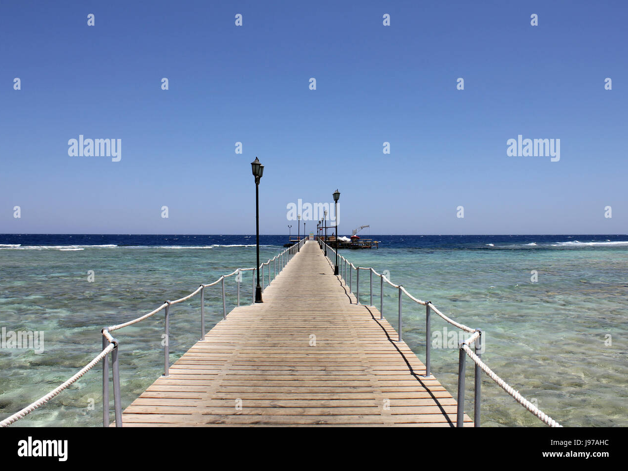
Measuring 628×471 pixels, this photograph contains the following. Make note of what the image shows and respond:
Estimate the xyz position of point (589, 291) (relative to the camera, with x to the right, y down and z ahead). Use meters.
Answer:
(16.67, 3.40, 21.27)

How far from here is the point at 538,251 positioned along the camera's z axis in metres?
73.4

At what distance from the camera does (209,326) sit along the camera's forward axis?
13.6m

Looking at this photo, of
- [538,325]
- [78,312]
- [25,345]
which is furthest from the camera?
[78,312]

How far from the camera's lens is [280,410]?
15.5ft

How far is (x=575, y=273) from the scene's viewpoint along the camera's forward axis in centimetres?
3127

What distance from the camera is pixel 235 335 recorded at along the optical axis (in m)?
8.49

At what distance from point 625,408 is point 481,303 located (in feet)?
36.6

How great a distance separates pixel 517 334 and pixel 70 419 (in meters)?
13.1

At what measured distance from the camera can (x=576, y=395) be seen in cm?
766

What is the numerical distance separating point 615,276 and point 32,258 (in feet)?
217

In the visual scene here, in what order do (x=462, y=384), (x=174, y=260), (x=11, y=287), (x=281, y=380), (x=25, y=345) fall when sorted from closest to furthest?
1. (x=462, y=384)
2. (x=281, y=380)
3. (x=25, y=345)
4. (x=11, y=287)
5. (x=174, y=260)

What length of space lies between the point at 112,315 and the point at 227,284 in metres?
11.7

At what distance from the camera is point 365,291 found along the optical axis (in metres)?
21.4

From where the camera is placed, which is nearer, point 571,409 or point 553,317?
point 571,409

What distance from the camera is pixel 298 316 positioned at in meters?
10.7

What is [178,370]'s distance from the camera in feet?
20.3

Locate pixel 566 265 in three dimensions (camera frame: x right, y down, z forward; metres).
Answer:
(27.93, 3.38, 38.91)

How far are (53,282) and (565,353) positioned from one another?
97.9 ft

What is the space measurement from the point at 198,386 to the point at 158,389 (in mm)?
588

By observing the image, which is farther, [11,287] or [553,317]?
[11,287]

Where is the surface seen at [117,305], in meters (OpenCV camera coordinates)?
(-9.77, 3.51, 17.44)
